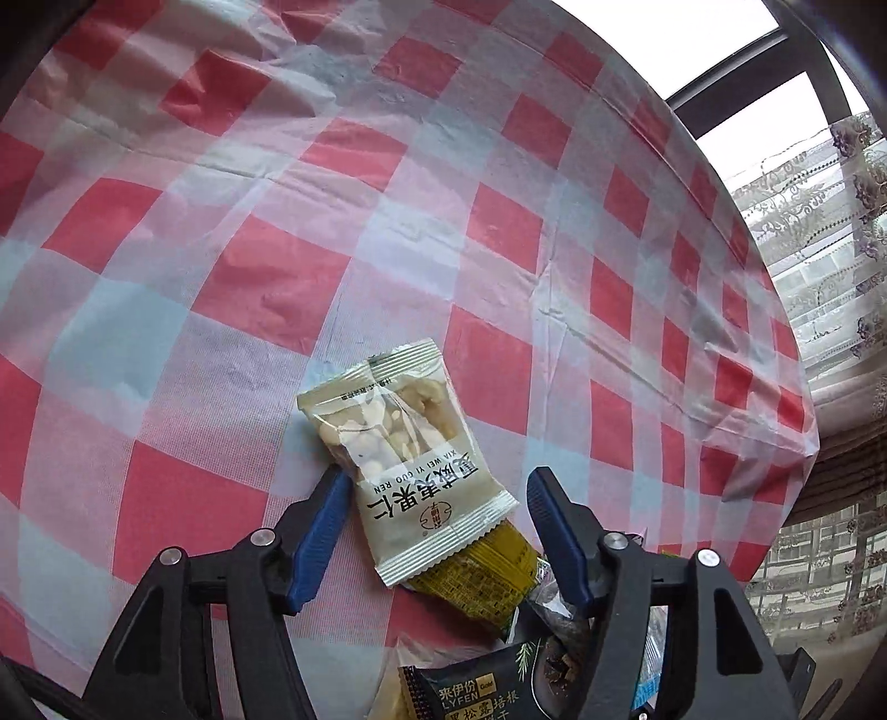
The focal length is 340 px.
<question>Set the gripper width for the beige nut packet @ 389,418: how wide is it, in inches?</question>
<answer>1.8 inches</answer>
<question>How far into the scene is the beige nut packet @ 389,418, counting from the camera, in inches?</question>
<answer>4.6 inches</answer>
